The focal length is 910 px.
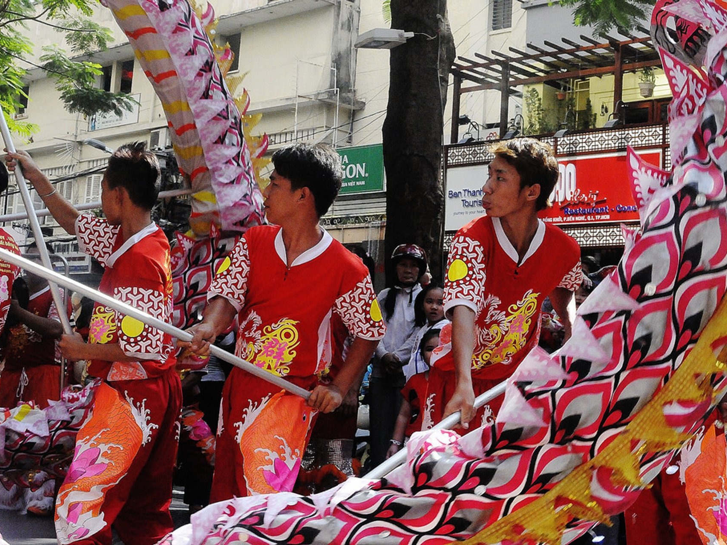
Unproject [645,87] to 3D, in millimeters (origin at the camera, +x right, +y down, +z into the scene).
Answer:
(4433, -2908, 14313)

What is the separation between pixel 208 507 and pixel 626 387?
30.0 inches

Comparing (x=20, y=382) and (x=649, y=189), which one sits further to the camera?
(x=20, y=382)

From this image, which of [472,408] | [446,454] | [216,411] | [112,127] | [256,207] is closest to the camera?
[446,454]

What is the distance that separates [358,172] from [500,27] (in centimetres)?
432

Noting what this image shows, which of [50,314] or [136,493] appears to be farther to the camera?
[50,314]

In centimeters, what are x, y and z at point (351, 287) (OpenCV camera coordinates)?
(-5, 6, 362)

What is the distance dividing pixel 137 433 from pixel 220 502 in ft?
6.65

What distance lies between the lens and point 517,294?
3604 mm

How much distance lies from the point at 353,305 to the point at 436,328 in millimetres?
2193

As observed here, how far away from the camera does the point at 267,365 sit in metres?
3.47

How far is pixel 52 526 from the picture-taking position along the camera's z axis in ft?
19.0

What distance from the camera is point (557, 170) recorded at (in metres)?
3.70

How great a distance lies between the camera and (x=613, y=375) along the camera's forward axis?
1330 mm

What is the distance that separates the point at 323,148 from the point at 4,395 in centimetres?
409

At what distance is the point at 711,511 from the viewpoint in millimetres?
3200

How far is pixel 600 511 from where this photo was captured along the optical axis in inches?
55.2

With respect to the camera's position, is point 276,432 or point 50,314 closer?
point 276,432

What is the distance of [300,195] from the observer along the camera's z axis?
3.63 m

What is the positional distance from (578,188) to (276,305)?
11358 mm

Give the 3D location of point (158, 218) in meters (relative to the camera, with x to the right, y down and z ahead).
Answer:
(-1.20, -0.31, 5.33)

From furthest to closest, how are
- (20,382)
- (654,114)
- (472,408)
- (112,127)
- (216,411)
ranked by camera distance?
(112,127) → (654,114) → (20,382) → (216,411) → (472,408)

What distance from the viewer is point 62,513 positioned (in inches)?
131
